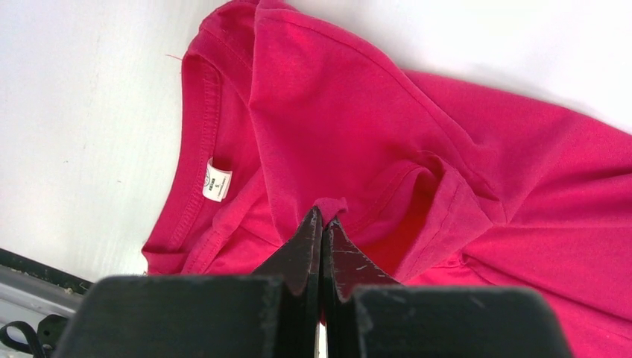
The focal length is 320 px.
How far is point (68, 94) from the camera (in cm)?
25.2
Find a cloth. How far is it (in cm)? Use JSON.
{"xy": [477, 178], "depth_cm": 23.8}
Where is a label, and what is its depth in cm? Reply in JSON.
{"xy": [217, 177], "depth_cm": 24.0}
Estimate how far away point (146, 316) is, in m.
0.03
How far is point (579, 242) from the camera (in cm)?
25.3
